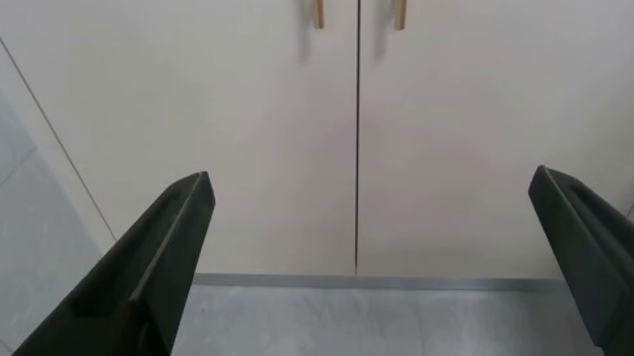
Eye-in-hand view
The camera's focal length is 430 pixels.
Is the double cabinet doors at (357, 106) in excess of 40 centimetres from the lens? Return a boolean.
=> True
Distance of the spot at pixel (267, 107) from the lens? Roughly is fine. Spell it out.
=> Fifty-two centimetres.
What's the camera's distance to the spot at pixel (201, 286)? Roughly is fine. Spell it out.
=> Ninety centimetres.
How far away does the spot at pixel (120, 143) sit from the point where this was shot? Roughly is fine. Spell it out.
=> Fifty-eight centimetres.
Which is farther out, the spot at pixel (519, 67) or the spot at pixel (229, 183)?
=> The spot at pixel (229, 183).
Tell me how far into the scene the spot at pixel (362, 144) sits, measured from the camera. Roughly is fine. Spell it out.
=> Fifty-five centimetres.
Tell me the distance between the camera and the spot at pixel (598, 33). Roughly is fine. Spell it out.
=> Forty-three centimetres.
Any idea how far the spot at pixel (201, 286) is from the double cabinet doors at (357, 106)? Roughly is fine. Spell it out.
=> Fifty-eight centimetres.
